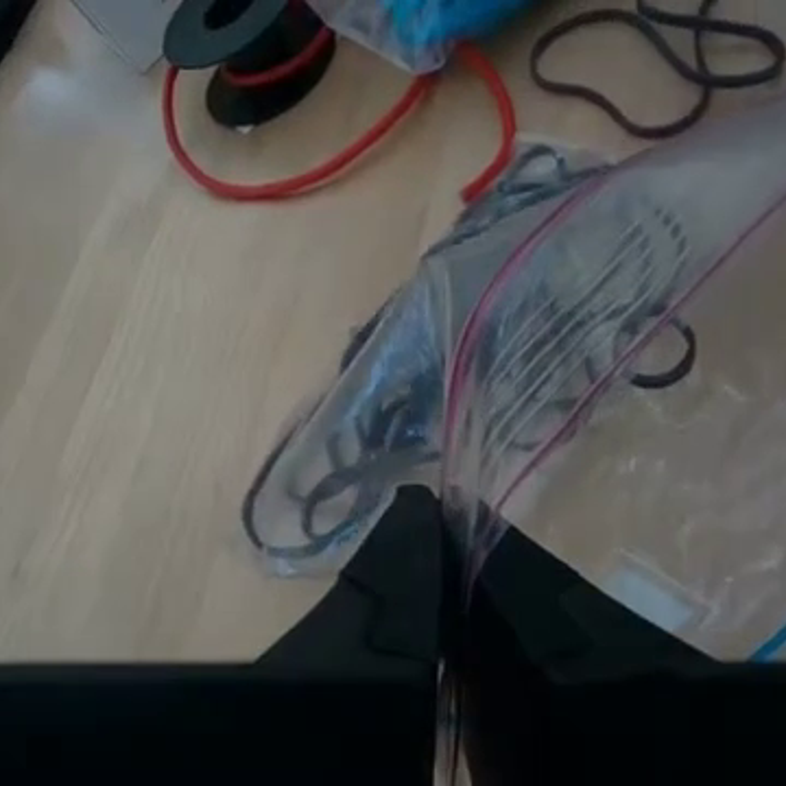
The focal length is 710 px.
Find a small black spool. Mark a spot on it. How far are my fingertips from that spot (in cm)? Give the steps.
Where the fingertips would meet: at (446, 523), depth: about 11.0 cm
Small black spool: at (241, 36), depth: about 28.4 cm
Forward = object depth - fingertip depth = 28.4 - 11.0 = 17.4 cm
Right of the fingertips: about -6.6 cm
Down from the fingertips: about -16.6 cm
Total distance = sqrt(forward^2 + right^2 + down^2) = sqrt(17.4^2 + (-6.6)^2 + (-16.6)^2) = 24.9 cm
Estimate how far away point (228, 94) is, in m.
0.317
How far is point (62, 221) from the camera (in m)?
0.343
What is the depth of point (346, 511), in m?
0.203
